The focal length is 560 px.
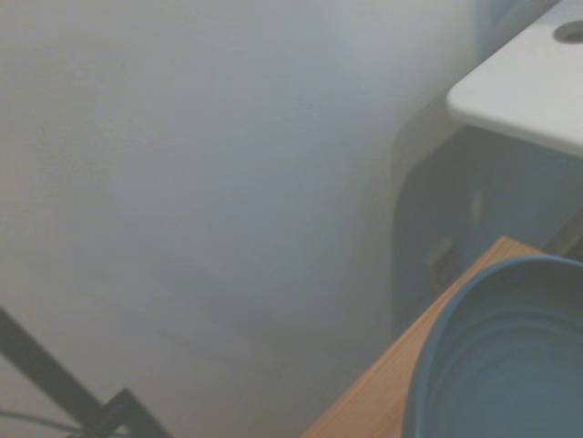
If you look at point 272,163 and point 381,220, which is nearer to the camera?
point 272,163

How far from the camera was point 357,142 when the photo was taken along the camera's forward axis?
2.403 ft

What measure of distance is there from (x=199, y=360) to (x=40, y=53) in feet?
1.424

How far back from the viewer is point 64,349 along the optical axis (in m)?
0.598

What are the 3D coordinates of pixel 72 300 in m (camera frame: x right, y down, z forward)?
(-0.222, 0.081, 0.577)

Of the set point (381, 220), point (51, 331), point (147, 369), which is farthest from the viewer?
point (381, 220)

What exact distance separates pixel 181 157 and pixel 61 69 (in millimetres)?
147

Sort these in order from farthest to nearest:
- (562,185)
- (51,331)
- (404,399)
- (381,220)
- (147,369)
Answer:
(562,185)
(381,220)
(147,369)
(51,331)
(404,399)

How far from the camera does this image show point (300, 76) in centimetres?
62.5

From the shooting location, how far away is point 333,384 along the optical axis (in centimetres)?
97.5

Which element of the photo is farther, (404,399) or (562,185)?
(562,185)

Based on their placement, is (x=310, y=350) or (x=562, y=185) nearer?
(x=310, y=350)

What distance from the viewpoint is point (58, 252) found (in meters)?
0.543

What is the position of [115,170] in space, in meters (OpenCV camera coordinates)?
(-0.167, -0.050, 0.539)

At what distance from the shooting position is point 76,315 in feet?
1.933

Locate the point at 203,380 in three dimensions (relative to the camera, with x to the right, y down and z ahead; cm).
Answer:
(-11.7, 21.4, 76.1)

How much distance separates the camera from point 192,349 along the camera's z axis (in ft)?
2.363

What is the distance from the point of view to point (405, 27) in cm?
69.3

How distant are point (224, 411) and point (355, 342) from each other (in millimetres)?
259

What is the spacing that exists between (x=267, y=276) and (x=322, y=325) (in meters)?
0.179

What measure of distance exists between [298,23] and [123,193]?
0.830 ft

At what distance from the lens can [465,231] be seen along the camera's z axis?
1.019 metres

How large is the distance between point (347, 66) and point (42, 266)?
15.68 inches
